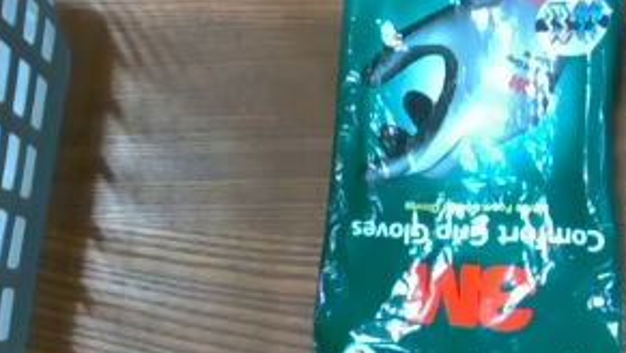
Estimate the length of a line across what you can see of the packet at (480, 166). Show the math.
Real size ≈ 12.6 cm
Edge pixels: (333, 164), (609, 168)
Size in pixels = √((609 − 333)² + (168 − 164)²) = 276 px
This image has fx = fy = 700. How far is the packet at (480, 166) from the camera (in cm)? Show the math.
Depth = focal length × real size ÷ size in pixels = 700 × 12.6 ÷ 276 = 32.0 cm
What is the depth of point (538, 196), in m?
0.325
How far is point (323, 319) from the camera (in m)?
0.349
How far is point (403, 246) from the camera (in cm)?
34.2
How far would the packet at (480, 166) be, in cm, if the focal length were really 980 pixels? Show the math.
Depth = focal length × real size ÷ size in pixels = 980 × 12.6 ÷ 276 = 44.7 cm
